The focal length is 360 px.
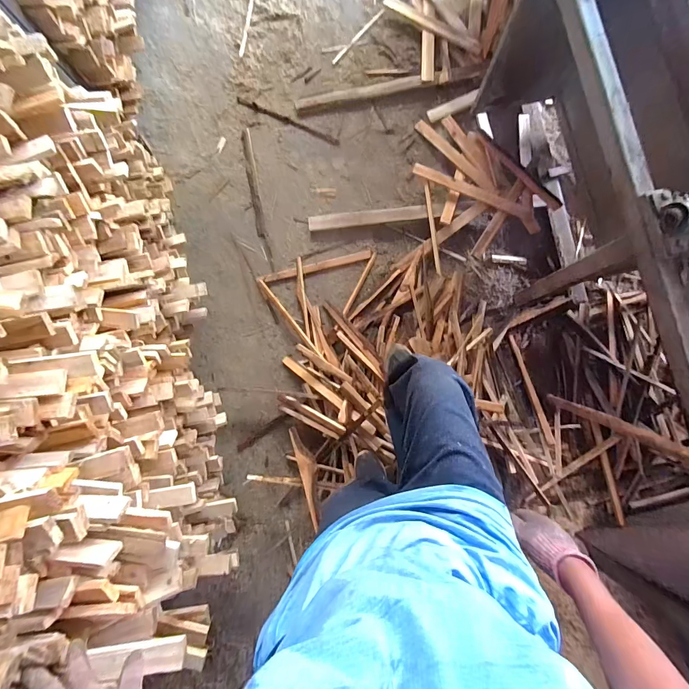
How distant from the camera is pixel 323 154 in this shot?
1.606 meters

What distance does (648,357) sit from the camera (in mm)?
1349

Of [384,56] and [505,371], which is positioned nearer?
[505,371]

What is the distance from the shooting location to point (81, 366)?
653 millimetres

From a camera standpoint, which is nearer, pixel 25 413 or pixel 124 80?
pixel 25 413

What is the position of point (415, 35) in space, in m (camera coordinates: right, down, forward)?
(0.322, -1.375, 1.600)

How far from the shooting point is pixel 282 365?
59.43 inches

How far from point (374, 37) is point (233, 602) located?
7.832 ft

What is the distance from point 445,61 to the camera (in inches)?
59.74

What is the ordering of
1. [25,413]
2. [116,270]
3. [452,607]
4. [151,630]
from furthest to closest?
1. [116,270]
2. [151,630]
3. [25,413]
4. [452,607]

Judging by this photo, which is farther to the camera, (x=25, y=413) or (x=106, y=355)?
(x=106, y=355)

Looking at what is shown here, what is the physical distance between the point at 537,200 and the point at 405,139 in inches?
24.64

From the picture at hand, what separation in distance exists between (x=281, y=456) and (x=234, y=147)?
1.349m

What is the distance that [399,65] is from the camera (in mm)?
1602

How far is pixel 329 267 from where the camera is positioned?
5.227ft

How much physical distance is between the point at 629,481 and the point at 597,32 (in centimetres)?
142.4

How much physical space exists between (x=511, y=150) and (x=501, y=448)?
4.005 feet

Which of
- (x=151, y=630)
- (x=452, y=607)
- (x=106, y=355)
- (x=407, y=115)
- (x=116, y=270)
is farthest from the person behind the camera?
(x=407, y=115)

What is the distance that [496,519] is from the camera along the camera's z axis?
19.67 inches

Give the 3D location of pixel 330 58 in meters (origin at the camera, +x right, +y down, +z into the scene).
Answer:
(-0.057, -1.279, 1.621)

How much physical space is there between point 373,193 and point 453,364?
84.8 cm

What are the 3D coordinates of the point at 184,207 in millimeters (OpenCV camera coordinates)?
(-698, -601, 1623)

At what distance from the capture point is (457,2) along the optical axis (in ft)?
5.546
